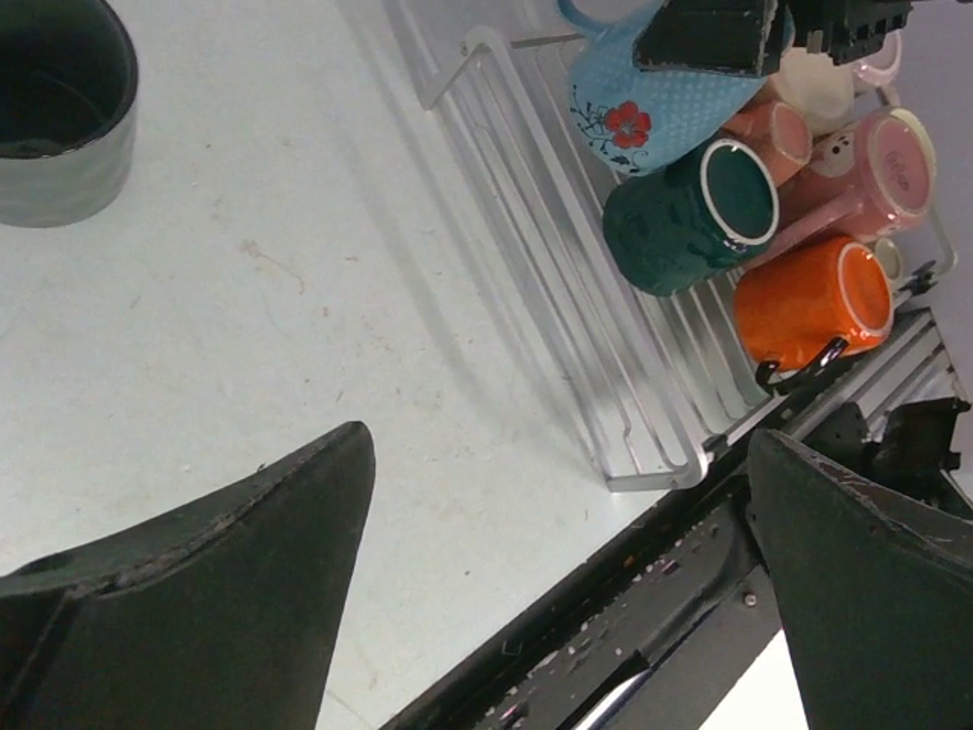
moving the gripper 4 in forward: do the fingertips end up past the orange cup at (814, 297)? No.
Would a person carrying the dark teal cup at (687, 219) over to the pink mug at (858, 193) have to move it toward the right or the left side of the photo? Right.
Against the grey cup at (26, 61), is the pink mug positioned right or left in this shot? Right.
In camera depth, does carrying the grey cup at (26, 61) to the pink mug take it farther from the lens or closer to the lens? Farther.
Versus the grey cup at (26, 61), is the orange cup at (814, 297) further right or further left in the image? Right.
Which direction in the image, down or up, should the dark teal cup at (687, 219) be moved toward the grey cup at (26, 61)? Up.
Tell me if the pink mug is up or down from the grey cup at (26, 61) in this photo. Down.
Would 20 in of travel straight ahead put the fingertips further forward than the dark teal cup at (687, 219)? Yes.
